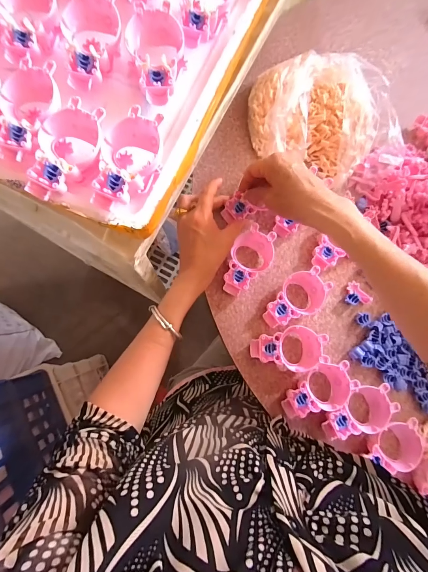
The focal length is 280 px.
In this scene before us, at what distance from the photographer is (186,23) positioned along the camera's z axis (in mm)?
309

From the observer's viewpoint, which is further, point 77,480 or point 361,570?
point 77,480

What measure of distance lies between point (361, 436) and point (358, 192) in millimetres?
365

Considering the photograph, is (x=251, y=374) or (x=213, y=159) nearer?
(x=251, y=374)

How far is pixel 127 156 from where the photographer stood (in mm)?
296

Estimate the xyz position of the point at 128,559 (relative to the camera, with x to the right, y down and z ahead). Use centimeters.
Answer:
(-5.3, 17.0, 17.4)

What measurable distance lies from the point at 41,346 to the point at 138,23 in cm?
105.6

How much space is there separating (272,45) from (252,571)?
673mm

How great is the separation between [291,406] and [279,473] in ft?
0.446

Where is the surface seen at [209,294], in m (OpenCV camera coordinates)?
(-0.006, 0.013, 0.404)

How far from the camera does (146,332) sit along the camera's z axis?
1.166 feet

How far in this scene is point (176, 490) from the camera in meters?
0.217

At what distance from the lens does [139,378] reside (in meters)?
0.343

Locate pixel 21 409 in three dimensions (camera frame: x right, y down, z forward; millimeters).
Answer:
(-381, 244, 555)

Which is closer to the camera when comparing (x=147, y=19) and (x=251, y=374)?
(x=147, y=19)

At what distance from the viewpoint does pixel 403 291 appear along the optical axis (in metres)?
0.279

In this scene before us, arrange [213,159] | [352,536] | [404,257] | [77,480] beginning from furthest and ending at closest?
[213,159]
[404,257]
[77,480]
[352,536]

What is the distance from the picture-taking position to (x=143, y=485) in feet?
0.685

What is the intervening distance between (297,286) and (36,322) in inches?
41.48

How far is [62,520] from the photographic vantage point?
21.1 centimetres

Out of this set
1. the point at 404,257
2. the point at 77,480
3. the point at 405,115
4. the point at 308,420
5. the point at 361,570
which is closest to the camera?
the point at 361,570

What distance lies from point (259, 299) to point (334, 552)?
10.84 inches

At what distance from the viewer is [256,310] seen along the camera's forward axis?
406 millimetres
